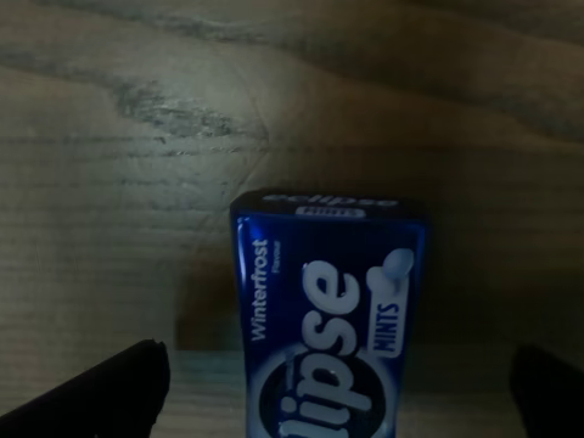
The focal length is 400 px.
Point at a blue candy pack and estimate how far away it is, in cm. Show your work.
Position in the image: (329, 248)
Edge pixels: (241, 314), (413, 314)
Size in the image = 413 - 241 = 172 px
Actual size ≈ 3.4 cm
Distance from the camera = focal length · actual size / size in the image = 400 · 3.4 / 172 = 7.9 cm
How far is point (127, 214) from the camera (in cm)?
9.2
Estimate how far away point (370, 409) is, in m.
0.083
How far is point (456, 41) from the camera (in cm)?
8.4
